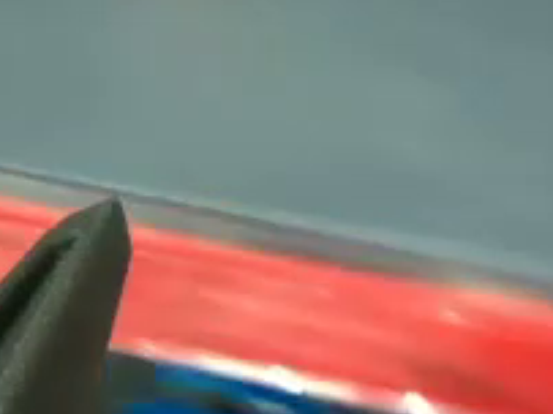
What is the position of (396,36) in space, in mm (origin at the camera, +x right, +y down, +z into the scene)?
(44, -62, 324)

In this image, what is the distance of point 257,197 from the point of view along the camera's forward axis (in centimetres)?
28.2

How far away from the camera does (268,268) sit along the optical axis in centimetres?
27.6

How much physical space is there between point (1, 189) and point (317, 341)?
0.110 m

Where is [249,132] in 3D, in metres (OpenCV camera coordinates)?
(-0.008, -0.025, 0.300)

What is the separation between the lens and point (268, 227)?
0.275 meters

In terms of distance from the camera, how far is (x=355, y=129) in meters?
0.297

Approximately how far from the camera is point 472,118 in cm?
29.6

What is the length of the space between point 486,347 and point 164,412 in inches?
11.93

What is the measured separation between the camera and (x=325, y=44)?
0.324 m

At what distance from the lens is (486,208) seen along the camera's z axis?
0.888ft

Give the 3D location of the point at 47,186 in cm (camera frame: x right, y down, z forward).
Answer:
(-7.0, -0.6, 29.2)

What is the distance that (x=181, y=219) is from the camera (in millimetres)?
281

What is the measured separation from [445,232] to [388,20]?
0.329 feet

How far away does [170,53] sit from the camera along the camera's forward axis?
1.070ft
